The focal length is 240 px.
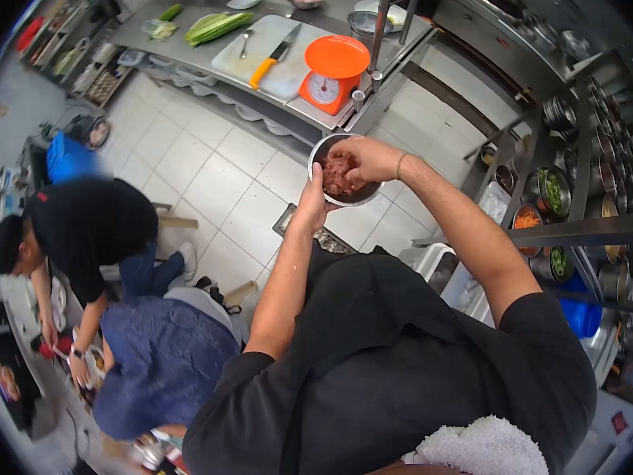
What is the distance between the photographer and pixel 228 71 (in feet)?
2.146

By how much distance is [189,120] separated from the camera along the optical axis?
5.036 ft

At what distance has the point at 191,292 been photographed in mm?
861

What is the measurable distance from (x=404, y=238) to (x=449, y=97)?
1216 millimetres

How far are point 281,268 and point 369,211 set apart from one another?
1.076m

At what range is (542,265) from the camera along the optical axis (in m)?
0.596

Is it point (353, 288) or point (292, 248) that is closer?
point (353, 288)

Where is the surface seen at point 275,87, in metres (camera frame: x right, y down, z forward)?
(-0.128, -0.462, 0.642)

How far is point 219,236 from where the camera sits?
58.61 inches

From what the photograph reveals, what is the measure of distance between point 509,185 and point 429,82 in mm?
1155

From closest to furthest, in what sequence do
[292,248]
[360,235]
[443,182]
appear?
1. [443,182]
2. [292,248]
3. [360,235]

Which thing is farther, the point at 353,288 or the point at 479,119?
the point at 479,119

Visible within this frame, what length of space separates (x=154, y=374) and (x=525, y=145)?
174.8 cm

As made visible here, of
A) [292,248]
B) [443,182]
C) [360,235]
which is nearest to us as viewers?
[443,182]

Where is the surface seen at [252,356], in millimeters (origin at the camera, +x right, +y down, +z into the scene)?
(-101, 186, 340)

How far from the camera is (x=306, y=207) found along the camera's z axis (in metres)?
0.481

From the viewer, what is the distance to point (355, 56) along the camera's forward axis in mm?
475

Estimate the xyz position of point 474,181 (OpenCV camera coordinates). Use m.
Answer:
(0.904, -0.322, 1.156)

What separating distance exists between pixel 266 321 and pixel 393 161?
357 mm

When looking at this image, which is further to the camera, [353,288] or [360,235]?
[360,235]

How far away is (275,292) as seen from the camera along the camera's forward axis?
443mm

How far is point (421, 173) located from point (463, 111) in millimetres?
1777

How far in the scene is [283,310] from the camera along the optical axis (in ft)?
1.410
